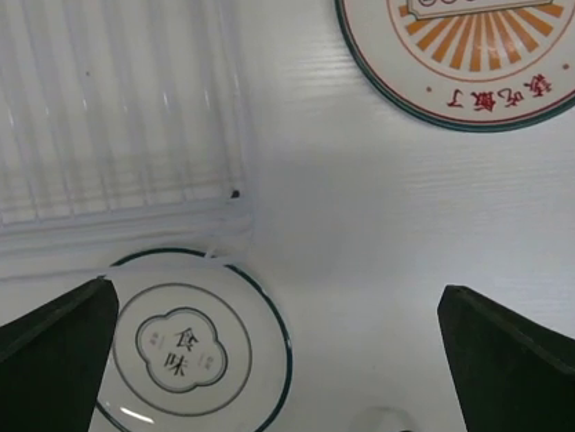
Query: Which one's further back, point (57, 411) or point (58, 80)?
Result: point (58, 80)
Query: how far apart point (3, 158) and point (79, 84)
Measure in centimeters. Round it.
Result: 9 cm
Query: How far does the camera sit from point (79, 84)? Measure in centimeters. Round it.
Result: 41 cm
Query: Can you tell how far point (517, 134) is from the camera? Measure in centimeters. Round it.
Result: 38 cm
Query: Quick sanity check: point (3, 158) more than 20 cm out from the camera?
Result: yep
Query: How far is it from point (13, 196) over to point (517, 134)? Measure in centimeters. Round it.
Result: 39 cm
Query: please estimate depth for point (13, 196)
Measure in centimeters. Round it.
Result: 43 cm
